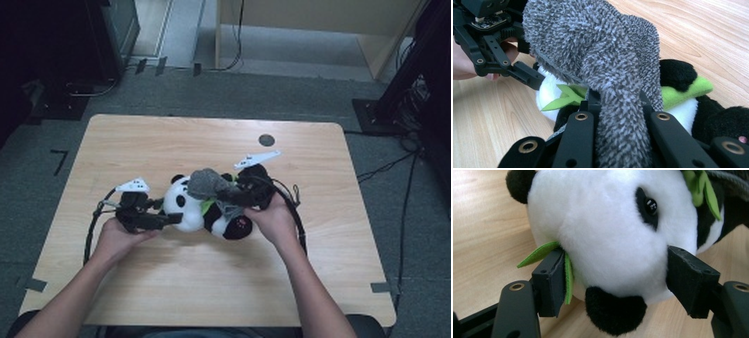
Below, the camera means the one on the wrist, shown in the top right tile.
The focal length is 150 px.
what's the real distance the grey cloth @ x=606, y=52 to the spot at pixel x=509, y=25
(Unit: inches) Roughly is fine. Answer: 7 inches.
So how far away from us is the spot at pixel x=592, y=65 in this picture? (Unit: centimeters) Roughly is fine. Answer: 9 centimeters.
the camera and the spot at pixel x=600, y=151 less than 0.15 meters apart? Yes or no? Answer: Yes.
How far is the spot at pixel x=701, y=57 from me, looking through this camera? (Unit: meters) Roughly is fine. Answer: 0.23 meters.
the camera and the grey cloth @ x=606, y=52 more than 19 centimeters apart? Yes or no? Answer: No.
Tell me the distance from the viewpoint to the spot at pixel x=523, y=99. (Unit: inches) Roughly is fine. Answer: 10 inches.
